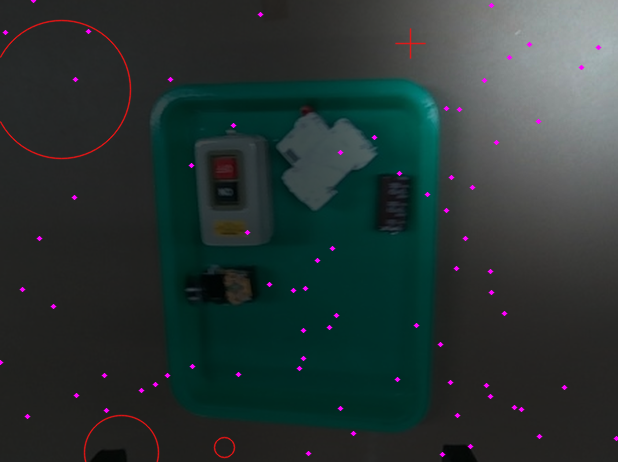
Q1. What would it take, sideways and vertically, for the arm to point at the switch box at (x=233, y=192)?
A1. 6.8 cm to the left; 9.2 cm up

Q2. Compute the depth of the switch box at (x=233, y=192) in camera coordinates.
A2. 46.8 cm

